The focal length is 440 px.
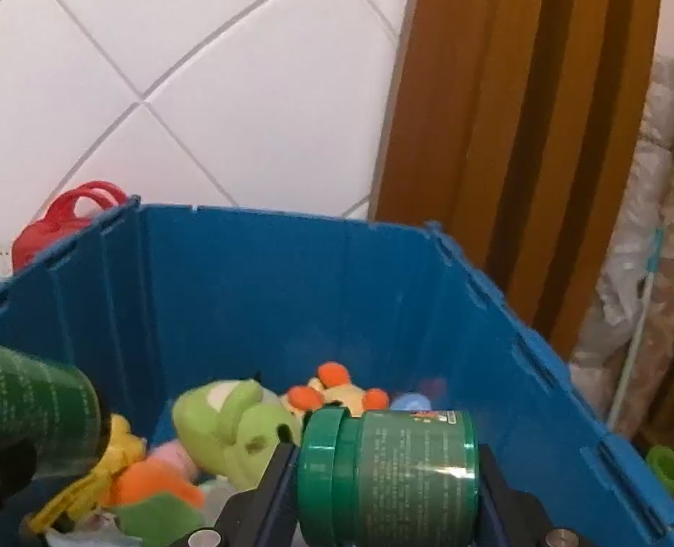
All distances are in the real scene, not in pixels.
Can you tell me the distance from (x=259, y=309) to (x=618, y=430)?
924mm

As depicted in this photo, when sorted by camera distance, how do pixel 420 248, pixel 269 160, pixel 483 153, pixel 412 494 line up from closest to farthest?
pixel 412 494
pixel 420 248
pixel 483 153
pixel 269 160

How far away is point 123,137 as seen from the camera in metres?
0.70

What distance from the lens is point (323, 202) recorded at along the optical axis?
0.81 m

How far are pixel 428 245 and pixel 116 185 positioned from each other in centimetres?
56.8

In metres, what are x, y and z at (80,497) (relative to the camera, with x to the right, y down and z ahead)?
(-0.210, 0.166, 0.276)

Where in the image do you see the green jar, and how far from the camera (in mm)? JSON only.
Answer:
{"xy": [393, 479], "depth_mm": 91}

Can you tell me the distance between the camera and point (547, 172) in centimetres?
68.9

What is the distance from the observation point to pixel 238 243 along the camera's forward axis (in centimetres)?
55.2

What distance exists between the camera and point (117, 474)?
1.079ft

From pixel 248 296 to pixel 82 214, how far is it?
37.8 centimetres

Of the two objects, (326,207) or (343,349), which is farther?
(326,207)

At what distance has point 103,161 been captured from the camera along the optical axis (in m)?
0.71

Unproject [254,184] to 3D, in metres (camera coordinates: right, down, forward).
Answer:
(-0.148, -0.162, 0.778)

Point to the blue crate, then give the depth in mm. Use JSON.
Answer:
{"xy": [284, 292], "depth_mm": 573}

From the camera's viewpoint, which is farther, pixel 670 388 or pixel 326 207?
pixel 670 388

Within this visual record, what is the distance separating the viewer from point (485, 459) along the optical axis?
9.7 centimetres

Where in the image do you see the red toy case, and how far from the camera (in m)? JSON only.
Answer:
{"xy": [62, 221], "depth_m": 0.631}

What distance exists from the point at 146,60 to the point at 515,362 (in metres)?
0.74

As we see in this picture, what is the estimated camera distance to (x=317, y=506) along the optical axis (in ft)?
0.29

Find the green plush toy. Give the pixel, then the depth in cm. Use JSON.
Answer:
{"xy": [235, 423], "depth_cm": 34.2}
